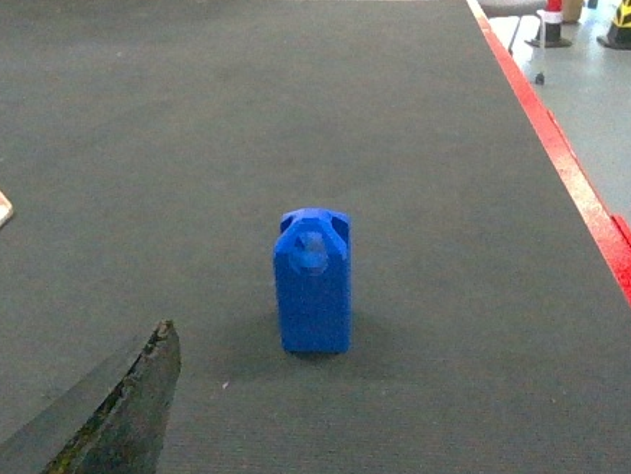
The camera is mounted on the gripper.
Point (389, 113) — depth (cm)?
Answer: 77 centimetres.
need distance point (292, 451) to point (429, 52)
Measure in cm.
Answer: 82 centimetres.
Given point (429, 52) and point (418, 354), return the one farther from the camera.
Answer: Point (429, 52).
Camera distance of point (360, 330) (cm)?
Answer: 41 centimetres.
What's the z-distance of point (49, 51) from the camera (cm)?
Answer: 104 centimetres.
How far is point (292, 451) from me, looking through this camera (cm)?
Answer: 33 centimetres.
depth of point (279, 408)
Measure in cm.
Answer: 36 centimetres.
